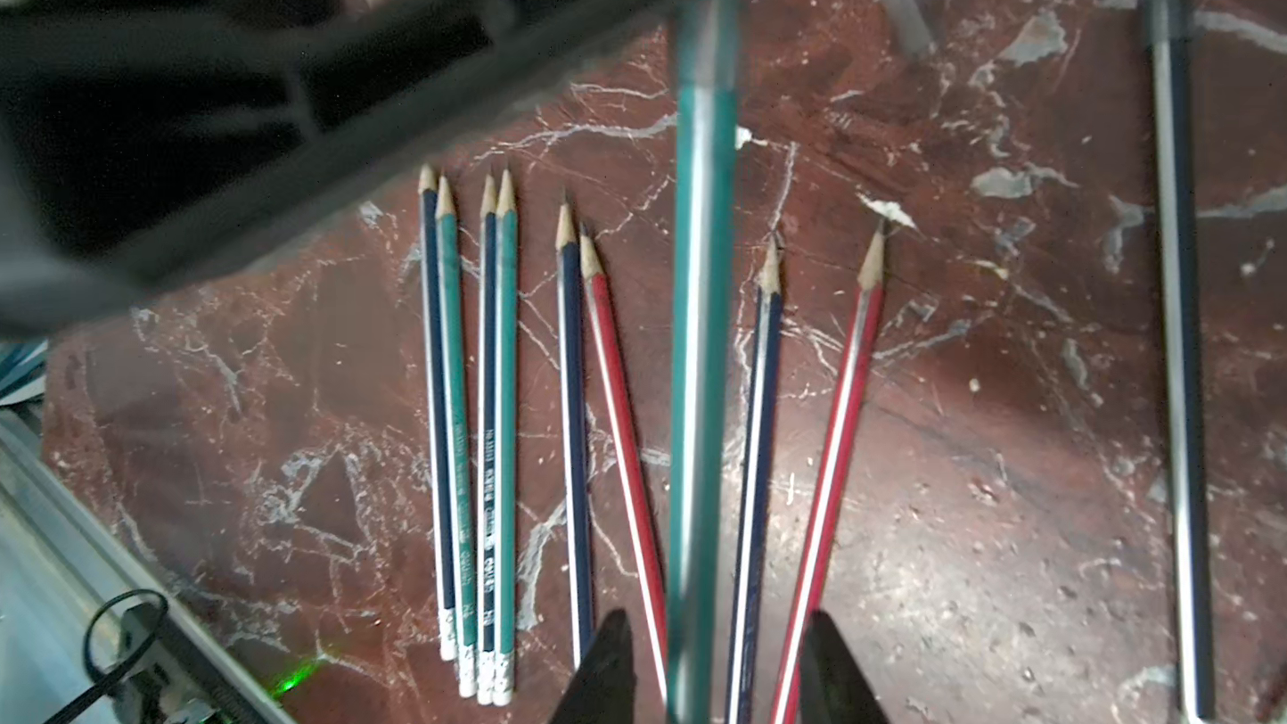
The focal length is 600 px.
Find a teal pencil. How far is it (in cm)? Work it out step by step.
Location: (504, 212)
Edge pixels: (503, 704), (507, 171)
Size in the image = √((507 − 503)² + (704 − 171)²) = 533 px
True size ≈ 18.3 cm
Distance = focal length × true size ÷ size in the image = 600 × 18.3 ÷ 533 = 20.6 cm
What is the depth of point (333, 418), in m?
0.264
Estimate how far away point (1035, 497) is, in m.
0.150
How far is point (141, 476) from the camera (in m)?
0.341
